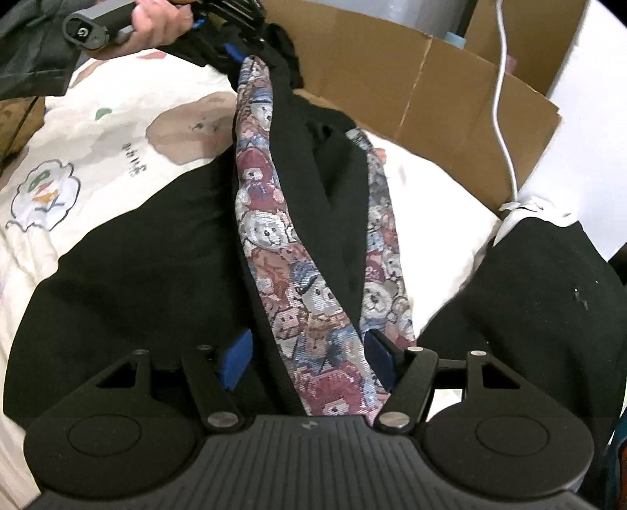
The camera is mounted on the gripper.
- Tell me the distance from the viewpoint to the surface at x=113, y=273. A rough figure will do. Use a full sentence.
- Relative to the camera, the surface at x=113, y=273 sits at a depth of 21 centimeters.
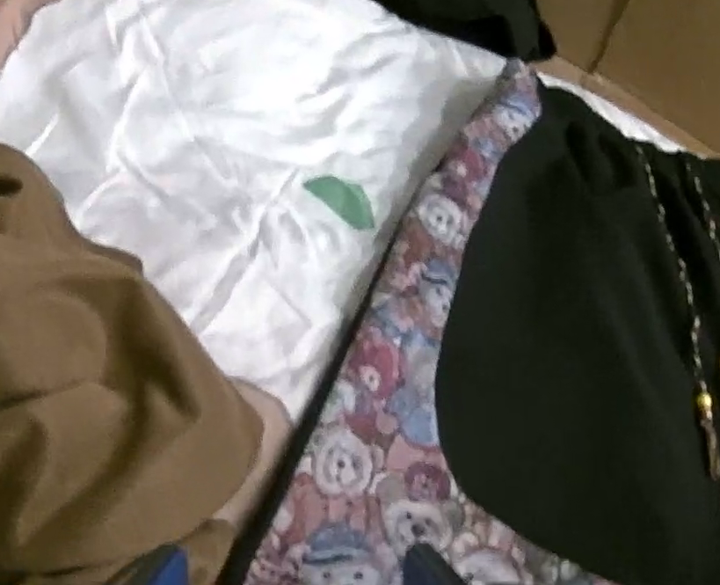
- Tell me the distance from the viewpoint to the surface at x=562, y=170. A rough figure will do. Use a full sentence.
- Relative to the camera, the surface at x=562, y=170 sits at a depth of 49 centimeters.
